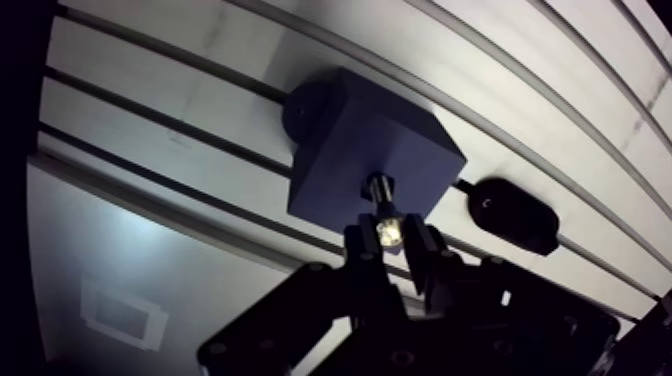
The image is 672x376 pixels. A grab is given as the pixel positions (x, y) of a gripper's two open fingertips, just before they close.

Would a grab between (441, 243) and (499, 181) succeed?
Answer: No

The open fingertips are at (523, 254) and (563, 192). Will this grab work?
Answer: Yes

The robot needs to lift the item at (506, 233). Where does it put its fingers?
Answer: [[490, 248], [546, 188]]

